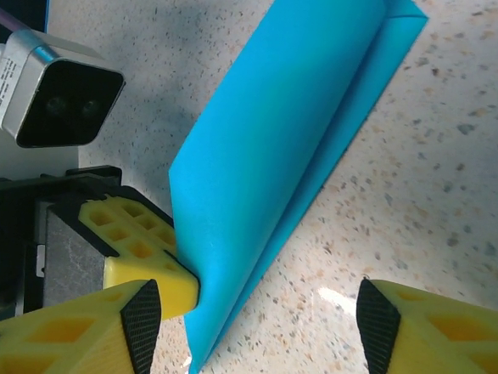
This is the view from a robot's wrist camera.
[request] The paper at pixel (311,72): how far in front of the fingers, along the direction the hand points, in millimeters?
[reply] About 45 mm along the axis.
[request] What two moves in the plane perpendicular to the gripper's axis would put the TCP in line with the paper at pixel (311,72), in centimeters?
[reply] The gripper should go 1.8 cm right and 5.3 cm up.
